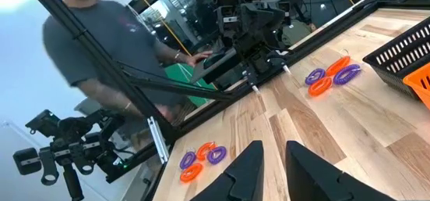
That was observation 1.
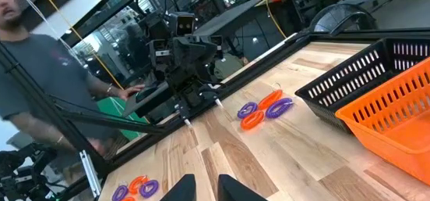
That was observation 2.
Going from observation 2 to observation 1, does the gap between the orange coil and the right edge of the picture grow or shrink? shrink
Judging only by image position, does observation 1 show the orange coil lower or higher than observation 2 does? higher
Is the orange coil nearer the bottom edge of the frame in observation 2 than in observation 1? yes
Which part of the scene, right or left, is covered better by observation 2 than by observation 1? right
